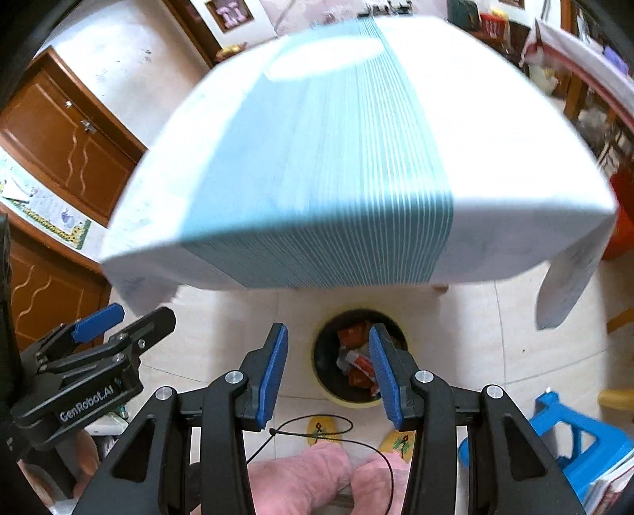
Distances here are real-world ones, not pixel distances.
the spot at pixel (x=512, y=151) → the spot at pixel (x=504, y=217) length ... 66 millimeters.
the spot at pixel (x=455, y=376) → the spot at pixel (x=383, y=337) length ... 694 millimeters.
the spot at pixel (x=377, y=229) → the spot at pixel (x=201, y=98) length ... 470 millimeters.
